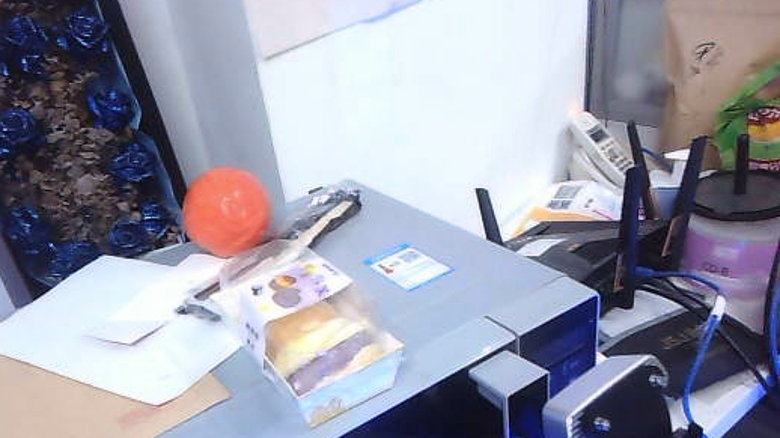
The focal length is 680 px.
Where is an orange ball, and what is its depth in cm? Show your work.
Pixel: (226, 209)
Edges: (185, 231), (266, 192)
Size in pixels = √((266 − 185)² + (231 − 192)²) = 90 px
Physical size ≈ 7.8 cm
Distance from the camera = focal length × physical size ÷ size in pixels = 680 × 7.8 ÷ 90 = 58.9 cm
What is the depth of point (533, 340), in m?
0.46
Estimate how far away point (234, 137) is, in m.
0.88
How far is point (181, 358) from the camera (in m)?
0.48
